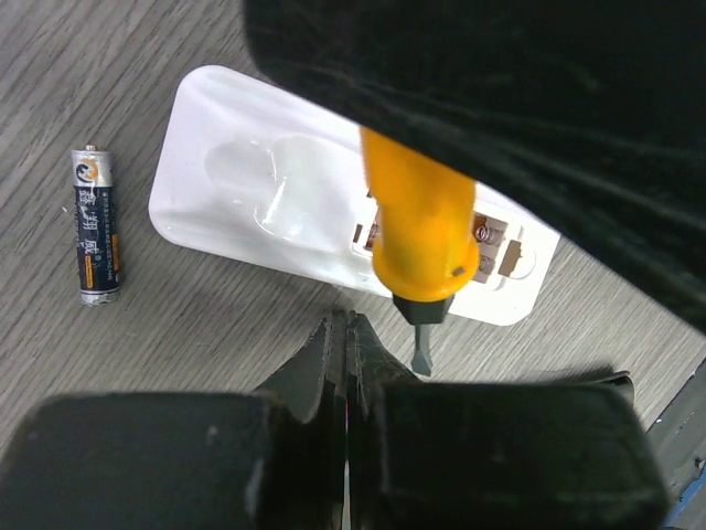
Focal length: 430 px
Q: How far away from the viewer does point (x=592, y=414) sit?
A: ~3 centimeters
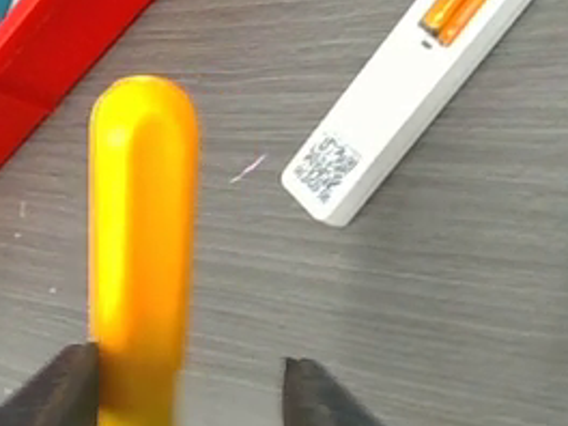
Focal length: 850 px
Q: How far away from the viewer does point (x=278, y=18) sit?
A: ~45 centimeters
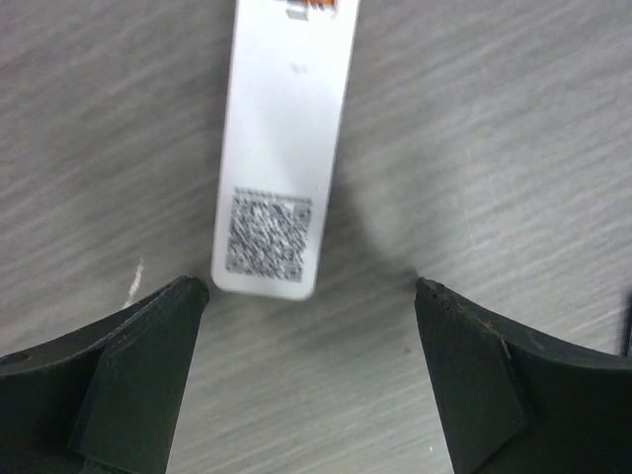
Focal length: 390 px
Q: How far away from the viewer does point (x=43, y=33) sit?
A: ~13 centimeters
